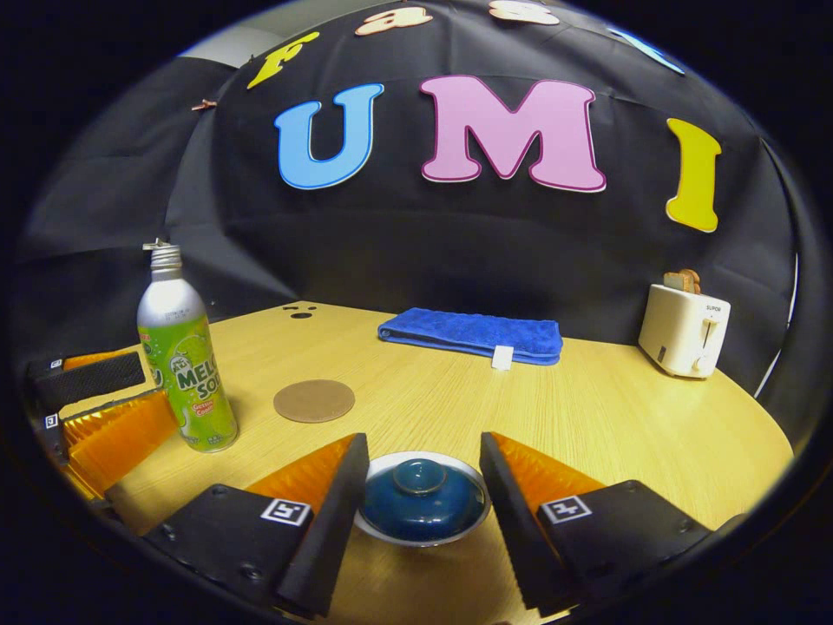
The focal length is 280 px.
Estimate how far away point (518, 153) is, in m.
0.43
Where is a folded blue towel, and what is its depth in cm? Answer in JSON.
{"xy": [473, 334], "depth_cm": 53.0}
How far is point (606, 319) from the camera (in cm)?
52.8
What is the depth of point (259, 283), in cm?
77.9
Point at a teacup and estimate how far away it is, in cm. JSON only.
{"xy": [421, 496], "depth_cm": 10.5}
